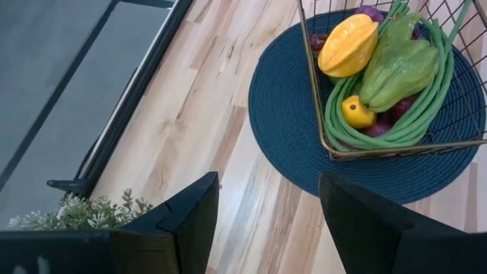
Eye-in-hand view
From the viewpoint of this photo, the yellow pepper is 13.5 inches away.
For the yellow pepper, the width is 2.7 inches.
